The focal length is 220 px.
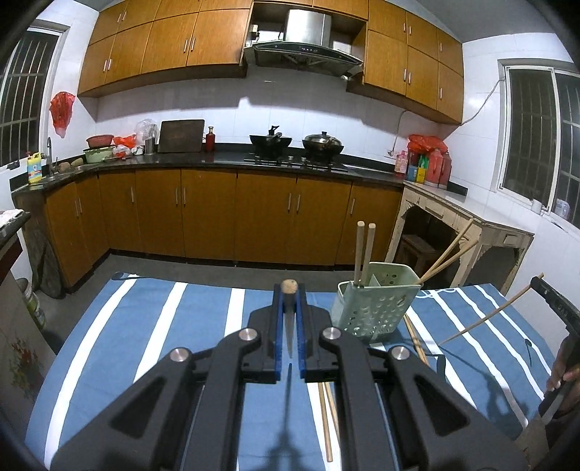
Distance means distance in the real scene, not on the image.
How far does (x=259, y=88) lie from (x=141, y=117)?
113.6cm

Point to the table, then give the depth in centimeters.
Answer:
[144, 326], 31.7 centimeters

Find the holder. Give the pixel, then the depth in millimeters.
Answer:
(373,304), 309 millimeters

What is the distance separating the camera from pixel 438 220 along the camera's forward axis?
60.40 inches

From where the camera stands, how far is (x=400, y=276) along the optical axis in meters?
0.352

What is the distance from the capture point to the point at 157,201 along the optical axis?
1.329 metres

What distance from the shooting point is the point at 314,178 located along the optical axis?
1388mm

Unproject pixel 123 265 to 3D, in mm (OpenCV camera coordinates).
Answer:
(-1296, 229, 1371)

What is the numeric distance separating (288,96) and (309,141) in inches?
20.41

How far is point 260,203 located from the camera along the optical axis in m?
1.424

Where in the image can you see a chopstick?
[290,326]

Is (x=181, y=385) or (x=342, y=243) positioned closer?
(x=181, y=385)

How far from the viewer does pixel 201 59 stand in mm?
1113

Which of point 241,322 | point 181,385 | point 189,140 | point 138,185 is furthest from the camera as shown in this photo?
point 189,140

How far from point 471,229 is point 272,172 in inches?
46.08

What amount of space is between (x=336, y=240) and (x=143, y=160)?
157.9 cm

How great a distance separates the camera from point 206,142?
1.662 meters

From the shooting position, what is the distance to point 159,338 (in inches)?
11.98

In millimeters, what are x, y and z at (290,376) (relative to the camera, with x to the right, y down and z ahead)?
(2, 212, 290)

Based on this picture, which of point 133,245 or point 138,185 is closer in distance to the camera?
point 138,185
